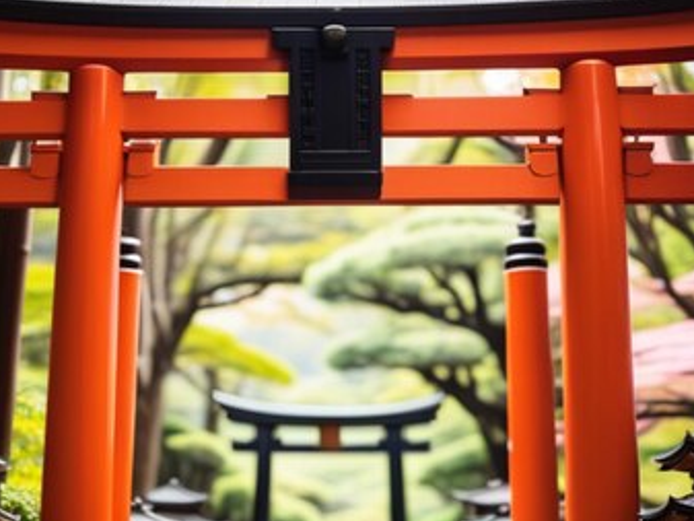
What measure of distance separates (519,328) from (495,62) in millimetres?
3075

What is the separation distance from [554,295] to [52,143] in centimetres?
1109

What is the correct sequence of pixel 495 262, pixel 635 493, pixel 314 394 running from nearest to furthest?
pixel 635 493 → pixel 495 262 → pixel 314 394

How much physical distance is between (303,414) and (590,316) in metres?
16.0

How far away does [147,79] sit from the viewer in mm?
20355

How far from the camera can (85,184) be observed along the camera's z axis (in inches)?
347

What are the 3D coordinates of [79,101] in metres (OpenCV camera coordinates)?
(-1.98, -1.18, 8.98)

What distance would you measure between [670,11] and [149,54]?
381 cm

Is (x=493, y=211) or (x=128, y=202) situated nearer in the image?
(x=128, y=202)

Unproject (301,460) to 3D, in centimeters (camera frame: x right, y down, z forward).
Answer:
(-148, 654, 3976)

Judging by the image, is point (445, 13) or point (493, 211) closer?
point (445, 13)

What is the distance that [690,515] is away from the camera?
26.6 ft

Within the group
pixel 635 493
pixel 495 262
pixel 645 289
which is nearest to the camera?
pixel 635 493

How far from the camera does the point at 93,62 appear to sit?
9042mm

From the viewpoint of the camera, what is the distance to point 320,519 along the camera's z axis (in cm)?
3116

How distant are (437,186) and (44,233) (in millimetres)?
23766

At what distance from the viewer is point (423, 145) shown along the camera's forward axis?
86.5ft

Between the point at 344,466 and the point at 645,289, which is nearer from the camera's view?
the point at 645,289

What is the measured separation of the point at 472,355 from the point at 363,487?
14826 mm

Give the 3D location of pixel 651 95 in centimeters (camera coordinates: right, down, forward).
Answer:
(226, -122, 938)

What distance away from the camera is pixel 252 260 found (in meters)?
26.3

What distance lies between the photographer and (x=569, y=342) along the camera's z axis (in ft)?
29.3

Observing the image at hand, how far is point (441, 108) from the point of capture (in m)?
9.24
